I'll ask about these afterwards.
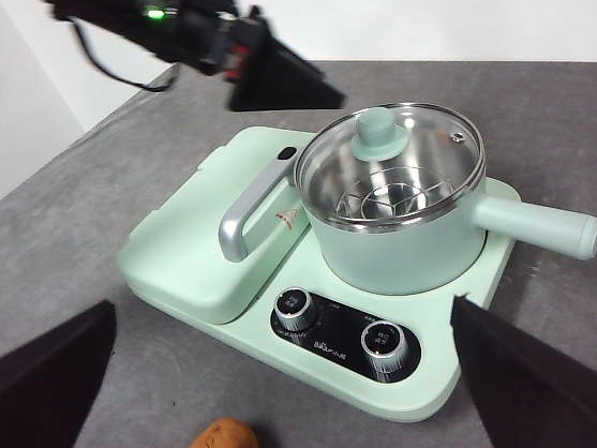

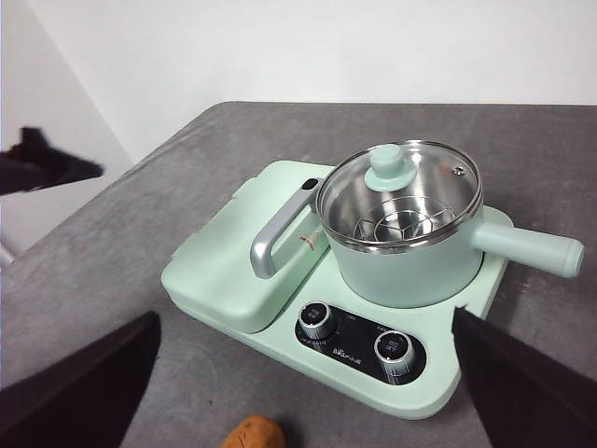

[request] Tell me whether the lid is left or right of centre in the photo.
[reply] right
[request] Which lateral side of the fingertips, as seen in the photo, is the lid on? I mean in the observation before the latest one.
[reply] right
